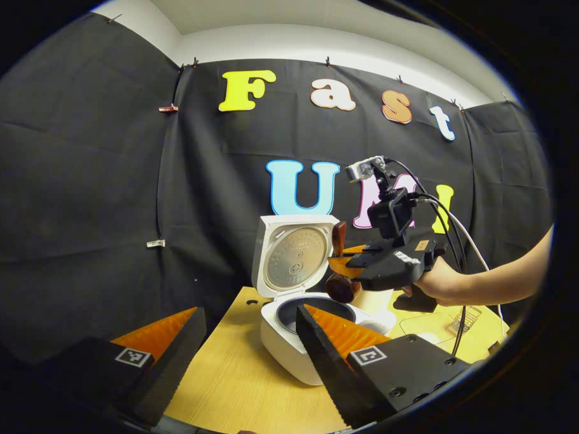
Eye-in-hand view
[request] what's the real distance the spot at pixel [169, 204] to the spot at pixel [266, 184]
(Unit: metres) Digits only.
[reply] 0.453
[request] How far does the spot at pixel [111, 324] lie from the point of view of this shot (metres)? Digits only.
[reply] 0.424
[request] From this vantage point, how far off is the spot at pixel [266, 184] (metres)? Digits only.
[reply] 0.857
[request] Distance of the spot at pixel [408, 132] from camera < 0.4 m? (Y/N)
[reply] N
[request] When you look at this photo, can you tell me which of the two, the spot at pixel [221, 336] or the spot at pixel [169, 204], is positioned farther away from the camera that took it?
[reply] spot at pixel [169, 204]
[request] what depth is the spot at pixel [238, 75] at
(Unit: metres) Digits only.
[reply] 0.794
